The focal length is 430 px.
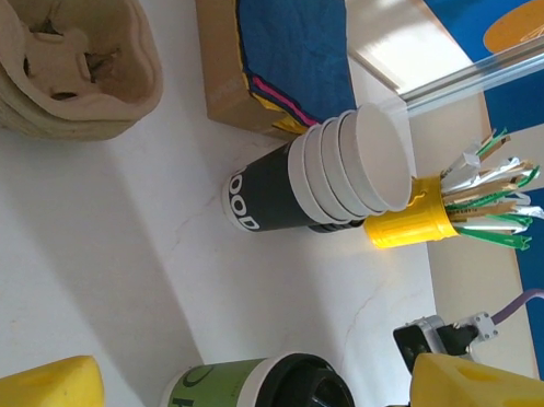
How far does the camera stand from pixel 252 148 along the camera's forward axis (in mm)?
475

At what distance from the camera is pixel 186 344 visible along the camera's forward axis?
35.1 centimetres

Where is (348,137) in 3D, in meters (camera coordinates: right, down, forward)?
(0.056, -0.048, 0.321)

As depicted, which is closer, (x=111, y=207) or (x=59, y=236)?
(x=59, y=236)

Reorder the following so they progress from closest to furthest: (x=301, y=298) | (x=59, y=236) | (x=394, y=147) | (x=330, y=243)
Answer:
(x=59, y=236)
(x=394, y=147)
(x=301, y=298)
(x=330, y=243)

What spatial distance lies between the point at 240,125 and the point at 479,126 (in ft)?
1.856

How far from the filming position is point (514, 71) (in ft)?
2.602

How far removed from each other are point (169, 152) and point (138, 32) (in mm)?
119

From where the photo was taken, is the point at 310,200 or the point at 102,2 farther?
the point at 310,200

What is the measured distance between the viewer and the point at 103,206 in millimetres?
322

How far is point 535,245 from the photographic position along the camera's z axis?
0.730 meters

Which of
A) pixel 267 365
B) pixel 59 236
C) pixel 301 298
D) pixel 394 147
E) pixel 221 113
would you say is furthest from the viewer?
pixel 301 298

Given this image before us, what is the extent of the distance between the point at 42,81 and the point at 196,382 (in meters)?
0.228

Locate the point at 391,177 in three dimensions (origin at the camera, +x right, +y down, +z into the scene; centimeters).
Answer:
(9.4, -2.0, 34.6)

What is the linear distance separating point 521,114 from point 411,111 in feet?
0.655

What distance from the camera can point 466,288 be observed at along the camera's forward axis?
78.1cm

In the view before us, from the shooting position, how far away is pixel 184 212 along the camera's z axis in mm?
381

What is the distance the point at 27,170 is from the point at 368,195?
0.792ft

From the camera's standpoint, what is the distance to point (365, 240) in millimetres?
619

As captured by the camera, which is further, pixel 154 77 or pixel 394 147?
pixel 394 147

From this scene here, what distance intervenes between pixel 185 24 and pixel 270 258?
0.843ft

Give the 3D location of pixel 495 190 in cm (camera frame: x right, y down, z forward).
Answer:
(25.7, -1.4, 50.9)

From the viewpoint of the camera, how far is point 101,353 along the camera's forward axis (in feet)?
0.964
